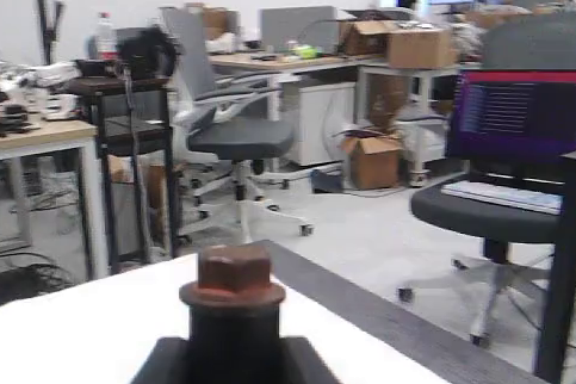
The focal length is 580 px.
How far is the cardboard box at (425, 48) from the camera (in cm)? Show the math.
Actual size ≈ 34.9 cm
Edges: (389, 48), (452, 48)
Size in pixels = 452 − 389 = 63 px
Depth = focal length × actual size ÷ size in pixels = 580 × 34.9 ÷ 63 = 321.3 cm
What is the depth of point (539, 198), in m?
1.81
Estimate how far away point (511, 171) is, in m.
2.01
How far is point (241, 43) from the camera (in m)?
4.85
